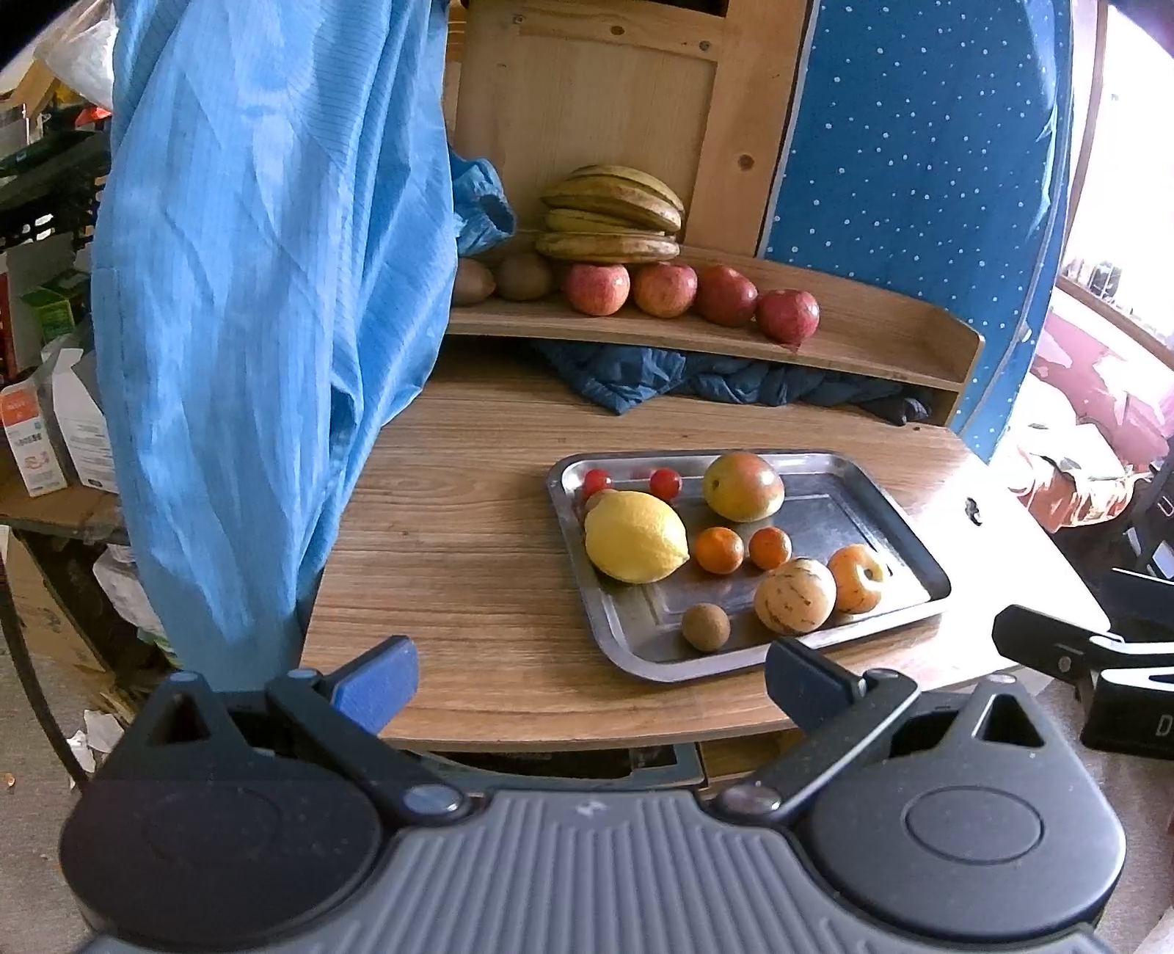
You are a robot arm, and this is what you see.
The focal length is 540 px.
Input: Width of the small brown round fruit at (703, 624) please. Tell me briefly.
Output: 28 mm
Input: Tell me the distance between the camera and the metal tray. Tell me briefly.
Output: 443 mm from the camera.
